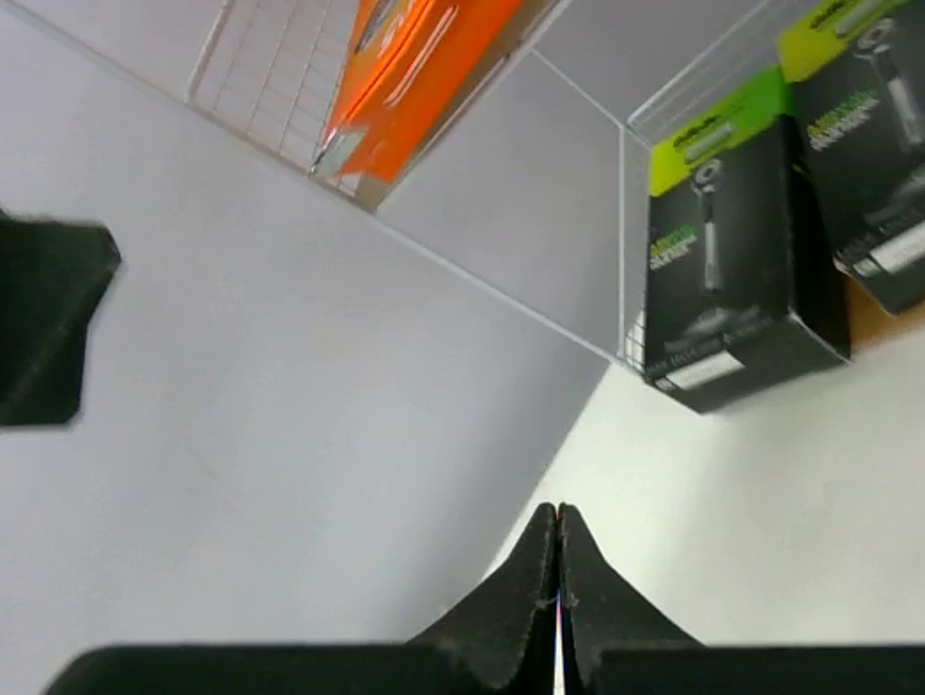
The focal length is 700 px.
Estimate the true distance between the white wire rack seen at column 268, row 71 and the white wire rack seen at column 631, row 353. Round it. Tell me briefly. About 22 cm apart.
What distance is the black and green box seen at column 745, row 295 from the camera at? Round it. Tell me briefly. Looks like 35 cm.
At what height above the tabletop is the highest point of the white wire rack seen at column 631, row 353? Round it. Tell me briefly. It reaches 8 cm.
